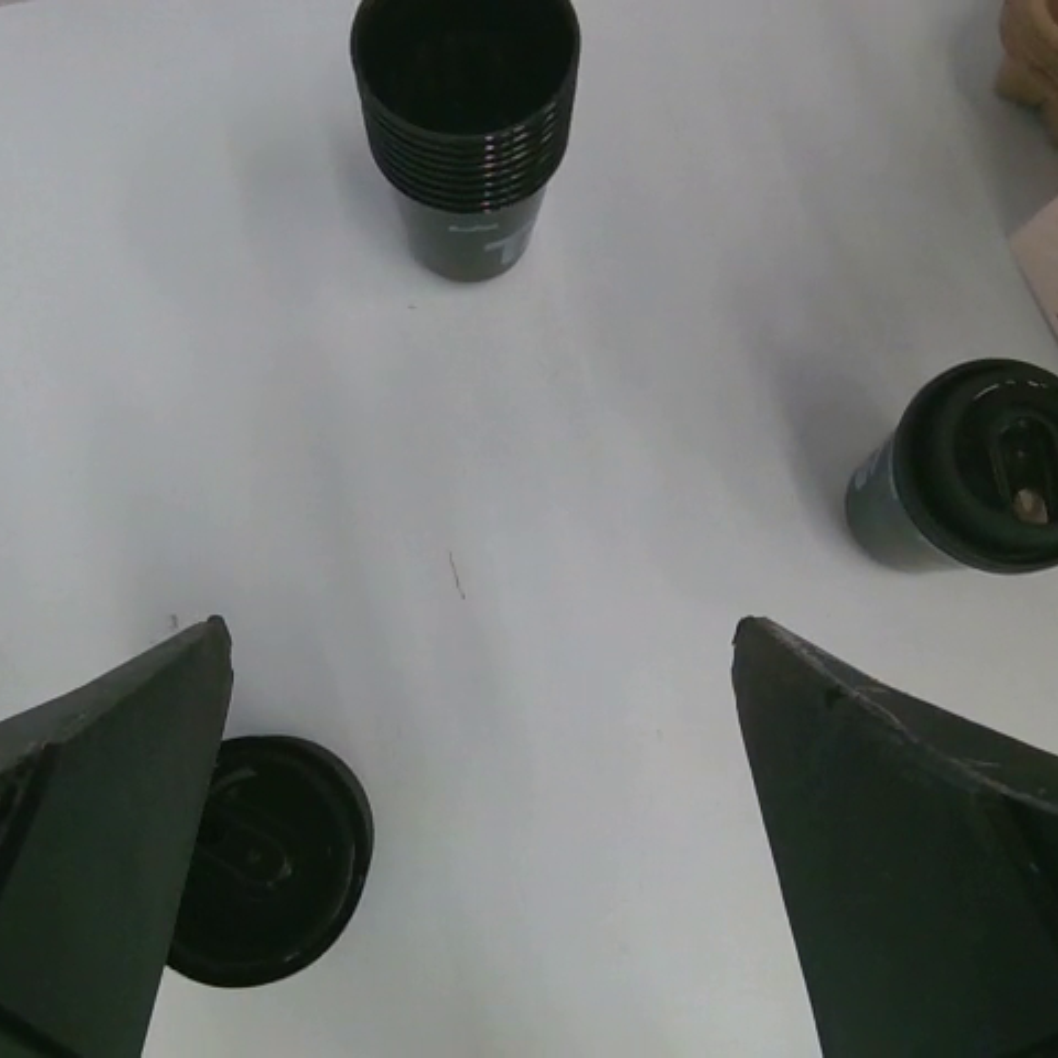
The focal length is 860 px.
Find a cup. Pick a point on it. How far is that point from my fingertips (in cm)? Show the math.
Where the fingertips would meet: pixel (477, 638), depth ≈ 14.9 cm
Cup: pixel (468, 82), depth ≈ 37.6 cm
Ahead = object depth - fingertip depth = 37.6 - 14.9 = 22.7 cm
Right of the fingertips ≈ -0.7 cm
Down from the fingertips ≈ -21.7 cm
Total distance = √(ahead² + right² + down²) = √(22.7² + (-0.7)² + (-21.7)²) = 31.4 cm
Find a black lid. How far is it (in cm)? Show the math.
Position in the image: (283, 854)
Edge pixels: (248, 985), (310, 744)
Size in the image = √((310 - 248)² + (985 - 744)²) = 249 px
True size ≈ 9.2 cm
Distance = focal length · true size / size in the image = 860 · 9.2 / 249 = 31.8 cm
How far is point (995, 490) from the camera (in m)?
0.330
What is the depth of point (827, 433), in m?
0.443
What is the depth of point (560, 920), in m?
0.395
